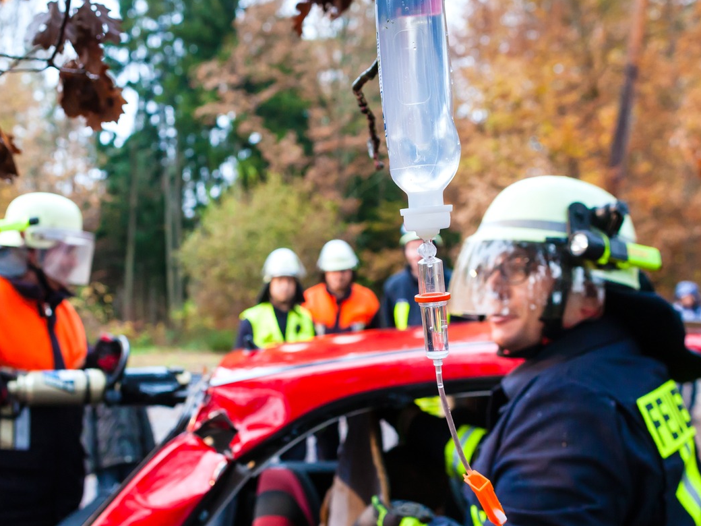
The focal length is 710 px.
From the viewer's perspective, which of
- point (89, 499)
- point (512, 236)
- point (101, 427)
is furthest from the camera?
point (89, 499)

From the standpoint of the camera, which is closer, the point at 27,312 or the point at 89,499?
the point at 27,312

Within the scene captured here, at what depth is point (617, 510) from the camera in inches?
55.1

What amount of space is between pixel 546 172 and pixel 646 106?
4.69m

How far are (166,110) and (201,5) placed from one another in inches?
143

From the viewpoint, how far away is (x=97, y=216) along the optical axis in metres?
20.2

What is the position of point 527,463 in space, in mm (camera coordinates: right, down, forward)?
(342, 394, 1424)

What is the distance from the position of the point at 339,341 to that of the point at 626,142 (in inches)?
478

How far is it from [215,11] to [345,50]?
569cm

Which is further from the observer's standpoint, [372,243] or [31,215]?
[372,243]

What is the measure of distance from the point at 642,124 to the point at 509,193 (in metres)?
17.6

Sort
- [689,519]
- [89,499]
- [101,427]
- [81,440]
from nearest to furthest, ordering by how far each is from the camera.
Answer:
1. [689,519]
2. [81,440]
3. [101,427]
4. [89,499]

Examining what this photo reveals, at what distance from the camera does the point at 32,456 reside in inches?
106

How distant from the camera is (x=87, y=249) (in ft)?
10.5

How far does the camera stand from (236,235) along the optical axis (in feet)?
59.8

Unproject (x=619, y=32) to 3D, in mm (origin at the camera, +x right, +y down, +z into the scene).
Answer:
(5703, -4925, 16427)

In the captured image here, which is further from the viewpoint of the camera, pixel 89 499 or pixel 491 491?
pixel 89 499

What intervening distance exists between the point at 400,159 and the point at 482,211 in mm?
15730

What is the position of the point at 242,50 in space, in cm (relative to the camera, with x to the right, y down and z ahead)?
(-323, -622, 2115)

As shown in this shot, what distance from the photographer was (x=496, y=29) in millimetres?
17098

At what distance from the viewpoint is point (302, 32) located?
7.34 feet

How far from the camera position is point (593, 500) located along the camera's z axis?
1.36m

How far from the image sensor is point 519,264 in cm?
175
